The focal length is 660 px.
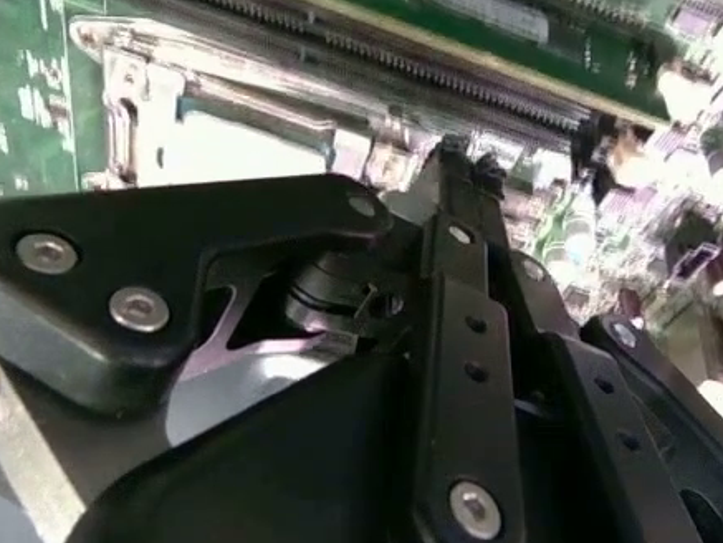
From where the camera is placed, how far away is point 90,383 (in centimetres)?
7.1

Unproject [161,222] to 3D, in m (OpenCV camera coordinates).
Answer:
(-0.026, -0.006, 0.087)

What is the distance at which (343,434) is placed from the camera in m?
0.074

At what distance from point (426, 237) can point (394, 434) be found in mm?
47

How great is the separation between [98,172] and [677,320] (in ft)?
0.609

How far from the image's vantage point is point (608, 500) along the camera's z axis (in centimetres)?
7.2

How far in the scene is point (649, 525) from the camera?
0.069 meters

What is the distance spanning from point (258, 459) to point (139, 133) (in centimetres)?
13.4

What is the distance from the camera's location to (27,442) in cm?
7.2

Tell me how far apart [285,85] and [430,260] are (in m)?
0.077

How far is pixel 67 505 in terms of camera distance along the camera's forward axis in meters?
0.068

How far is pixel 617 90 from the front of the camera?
118 mm

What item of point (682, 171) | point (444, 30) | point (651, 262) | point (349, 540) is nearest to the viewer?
point (349, 540)

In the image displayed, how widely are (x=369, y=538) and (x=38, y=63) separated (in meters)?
0.162

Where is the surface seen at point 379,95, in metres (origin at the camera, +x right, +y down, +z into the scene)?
(0.005, -0.043, 0.160)

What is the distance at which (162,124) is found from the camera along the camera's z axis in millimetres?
175

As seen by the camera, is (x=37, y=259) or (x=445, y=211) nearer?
(x=37, y=259)

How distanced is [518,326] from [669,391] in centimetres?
2.7

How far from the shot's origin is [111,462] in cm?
7.0

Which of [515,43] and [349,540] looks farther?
[515,43]

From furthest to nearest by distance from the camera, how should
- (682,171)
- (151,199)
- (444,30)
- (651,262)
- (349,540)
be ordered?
(651,262) → (682,171) → (444,30) → (151,199) → (349,540)

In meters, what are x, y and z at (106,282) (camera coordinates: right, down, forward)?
(-0.028, 0.001, 0.075)
